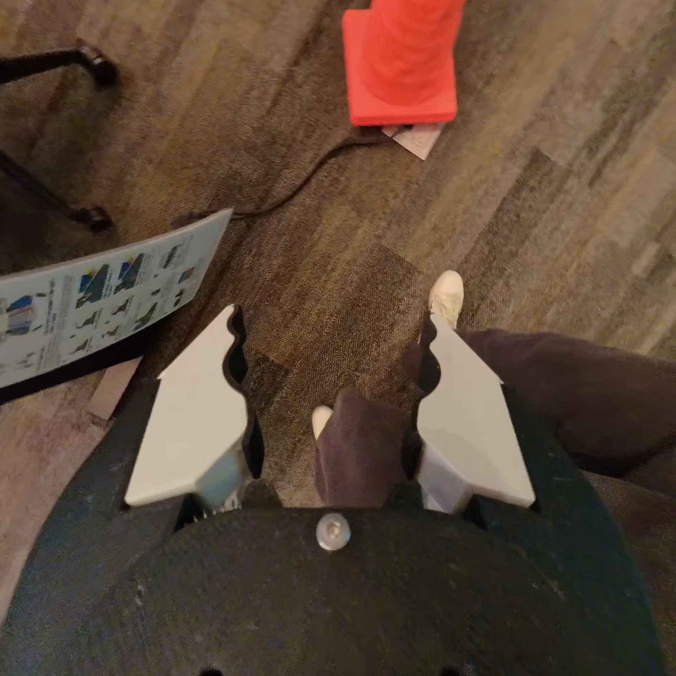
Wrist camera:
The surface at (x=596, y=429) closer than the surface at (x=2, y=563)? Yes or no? yes
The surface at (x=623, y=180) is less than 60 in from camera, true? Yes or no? yes
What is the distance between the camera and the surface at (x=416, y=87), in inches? around 28.4 in
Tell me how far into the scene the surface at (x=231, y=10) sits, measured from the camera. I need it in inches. around 30.4 in
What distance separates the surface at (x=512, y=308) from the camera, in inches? around 37.3 in
